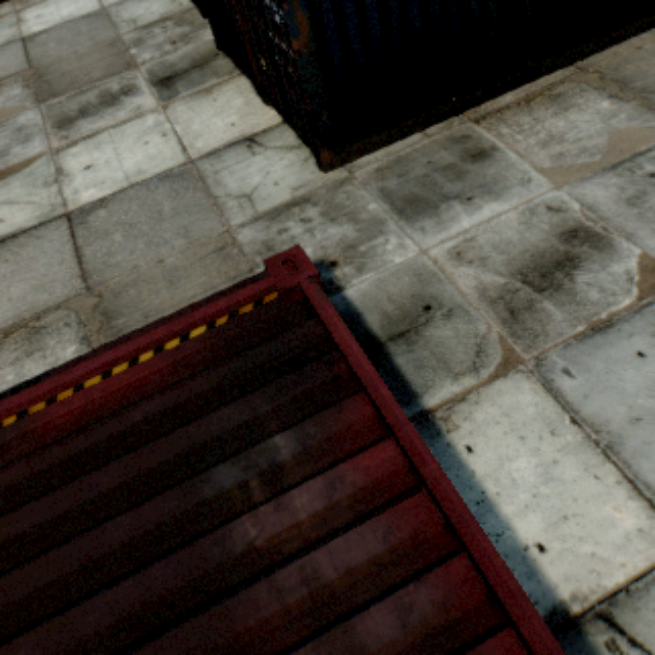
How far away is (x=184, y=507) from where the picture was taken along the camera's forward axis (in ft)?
10.1

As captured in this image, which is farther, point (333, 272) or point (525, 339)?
point (333, 272)

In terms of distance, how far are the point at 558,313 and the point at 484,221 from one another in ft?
5.42

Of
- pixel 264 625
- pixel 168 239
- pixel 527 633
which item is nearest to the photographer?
pixel 527 633

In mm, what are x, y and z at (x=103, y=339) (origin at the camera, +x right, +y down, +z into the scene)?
(-2732, 107, 7962)

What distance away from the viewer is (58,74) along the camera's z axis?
13.1 metres

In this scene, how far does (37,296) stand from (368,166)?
192 inches

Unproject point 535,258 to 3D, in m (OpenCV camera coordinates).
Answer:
(2.39, -0.83, 7.48)

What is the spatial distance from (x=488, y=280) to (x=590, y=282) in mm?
1074

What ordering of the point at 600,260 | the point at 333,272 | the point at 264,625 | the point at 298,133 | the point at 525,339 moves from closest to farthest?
1. the point at 264,625
2. the point at 525,339
3. the point at 600,260
4. the point at 333,272
5. the point at 298,133

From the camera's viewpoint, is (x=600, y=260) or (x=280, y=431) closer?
(x=280, y=431)

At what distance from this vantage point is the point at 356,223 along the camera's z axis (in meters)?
8.43

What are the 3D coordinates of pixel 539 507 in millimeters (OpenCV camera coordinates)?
(1789, 1478, 5737)

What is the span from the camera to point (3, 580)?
3.02 meters

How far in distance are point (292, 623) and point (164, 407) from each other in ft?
4.20

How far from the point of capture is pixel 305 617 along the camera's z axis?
8.87 feet

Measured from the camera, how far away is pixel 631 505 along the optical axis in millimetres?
5605

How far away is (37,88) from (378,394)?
41.6 feet

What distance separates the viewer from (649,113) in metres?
8.73

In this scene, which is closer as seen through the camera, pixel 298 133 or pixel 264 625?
pixel 264 625

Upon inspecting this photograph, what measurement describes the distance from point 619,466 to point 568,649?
158cm

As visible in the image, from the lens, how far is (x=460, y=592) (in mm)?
2633

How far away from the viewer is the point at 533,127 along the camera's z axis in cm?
901
